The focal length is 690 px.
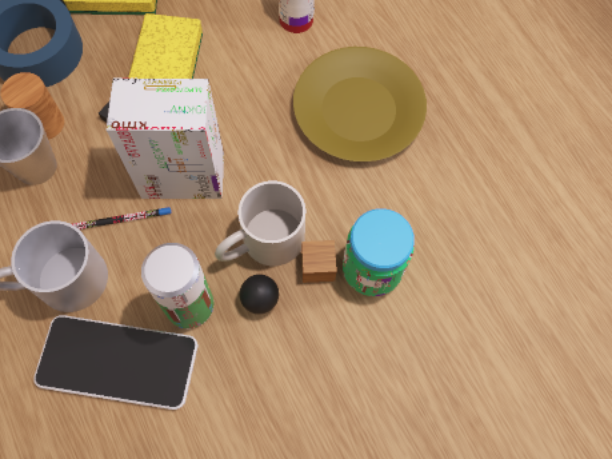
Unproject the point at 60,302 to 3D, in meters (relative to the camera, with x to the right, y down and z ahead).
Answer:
(-0.253, 0.075, 0.719)

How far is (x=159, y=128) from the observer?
0.654 metres

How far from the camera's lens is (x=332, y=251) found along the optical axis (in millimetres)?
748

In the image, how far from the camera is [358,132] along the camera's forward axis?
83.7cm

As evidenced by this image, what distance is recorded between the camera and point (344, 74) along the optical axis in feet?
2.835

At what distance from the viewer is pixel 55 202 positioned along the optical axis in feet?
2.636

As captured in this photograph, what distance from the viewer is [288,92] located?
86.1 cm

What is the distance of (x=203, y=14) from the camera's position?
903 millimetres

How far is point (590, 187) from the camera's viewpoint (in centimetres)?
81.9

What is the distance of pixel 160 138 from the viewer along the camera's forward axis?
26.30 inches

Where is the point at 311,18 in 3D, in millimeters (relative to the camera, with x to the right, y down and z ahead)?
(7, -275, 881)

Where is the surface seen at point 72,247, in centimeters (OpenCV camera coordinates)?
(-26.1, 2.0, 77.8)
